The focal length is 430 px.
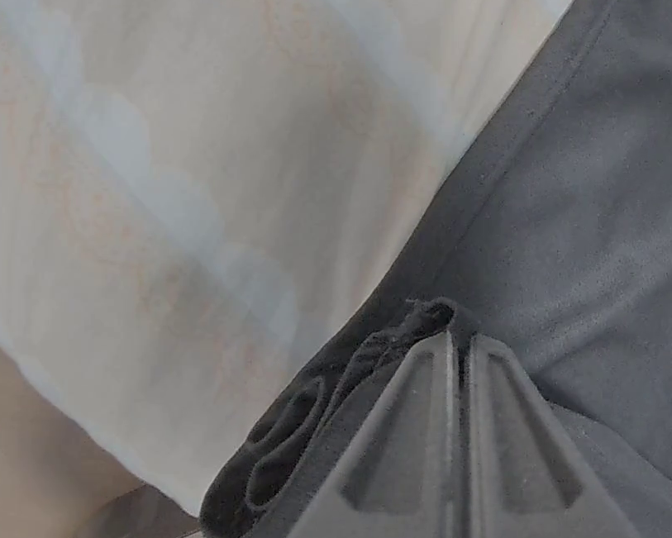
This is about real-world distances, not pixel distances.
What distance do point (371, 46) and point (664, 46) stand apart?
0.131m

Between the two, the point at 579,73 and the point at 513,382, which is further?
the point at 579,73

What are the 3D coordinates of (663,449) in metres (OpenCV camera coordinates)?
(0.149, 0.101, 0.175)

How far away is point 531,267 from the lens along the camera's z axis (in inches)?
5.29

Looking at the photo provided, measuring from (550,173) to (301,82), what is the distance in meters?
0.087

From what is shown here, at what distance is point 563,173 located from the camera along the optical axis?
0.132 metres

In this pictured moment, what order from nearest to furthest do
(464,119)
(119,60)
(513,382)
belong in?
(513,382), (119,60), (464,119)

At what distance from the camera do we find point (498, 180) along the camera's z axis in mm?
127

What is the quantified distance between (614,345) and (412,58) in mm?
133

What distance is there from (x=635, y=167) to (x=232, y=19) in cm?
15.4

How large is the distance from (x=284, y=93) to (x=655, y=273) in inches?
6.21

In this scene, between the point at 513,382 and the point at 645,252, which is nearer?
the point at 513,382

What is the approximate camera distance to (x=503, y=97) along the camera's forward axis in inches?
5.03

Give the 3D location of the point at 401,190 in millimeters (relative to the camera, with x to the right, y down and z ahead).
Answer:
(19, -23, 130)

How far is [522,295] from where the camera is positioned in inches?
5.31

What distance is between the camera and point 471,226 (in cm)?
12.7

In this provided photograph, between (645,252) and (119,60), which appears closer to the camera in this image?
(119,60)

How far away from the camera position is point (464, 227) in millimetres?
127

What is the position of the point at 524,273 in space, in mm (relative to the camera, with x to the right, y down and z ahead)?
(60, 4, 134)

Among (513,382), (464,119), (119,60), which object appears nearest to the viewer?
(513,382)

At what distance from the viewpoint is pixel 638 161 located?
5.39 inches

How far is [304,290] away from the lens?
132mm

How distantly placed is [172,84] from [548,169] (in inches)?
4.73
